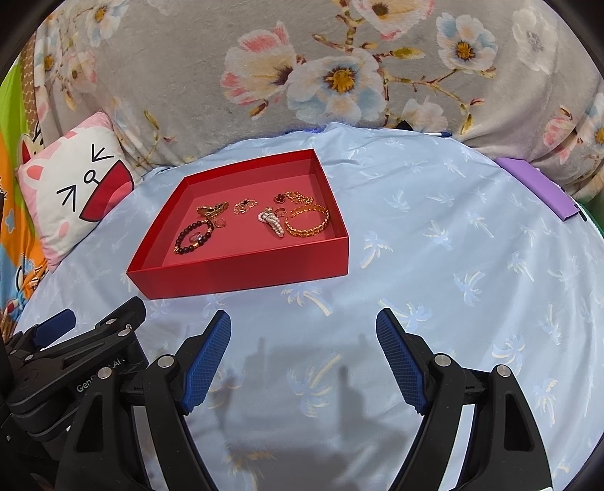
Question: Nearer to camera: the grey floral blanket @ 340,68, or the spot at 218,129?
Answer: the grey floral blanket @ 340,68

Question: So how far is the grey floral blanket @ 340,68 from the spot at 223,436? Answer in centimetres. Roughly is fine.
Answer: approx. 60 cm

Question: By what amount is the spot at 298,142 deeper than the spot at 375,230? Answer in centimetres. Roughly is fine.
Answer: approx. 17 cm

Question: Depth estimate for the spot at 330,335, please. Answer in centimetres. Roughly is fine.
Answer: approx. 19 cm

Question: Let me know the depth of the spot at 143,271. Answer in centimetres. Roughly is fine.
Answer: approx. 20 cm

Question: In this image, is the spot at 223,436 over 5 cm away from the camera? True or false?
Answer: true

